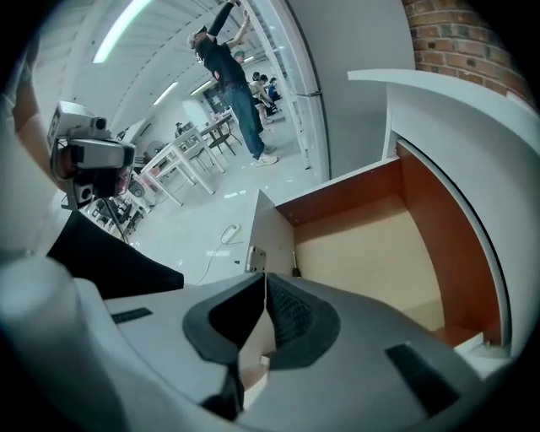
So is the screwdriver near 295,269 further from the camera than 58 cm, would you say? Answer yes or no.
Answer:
no
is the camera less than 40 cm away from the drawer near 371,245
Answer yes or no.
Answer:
yes
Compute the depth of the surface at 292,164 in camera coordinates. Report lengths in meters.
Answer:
1.394 m or so.
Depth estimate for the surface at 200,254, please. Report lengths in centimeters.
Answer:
The depth is 107.2 cm.
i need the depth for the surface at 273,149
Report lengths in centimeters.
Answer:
The depth is 182.4 cm.
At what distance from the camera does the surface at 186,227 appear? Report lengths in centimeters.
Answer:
Approximately 142.0 cm.
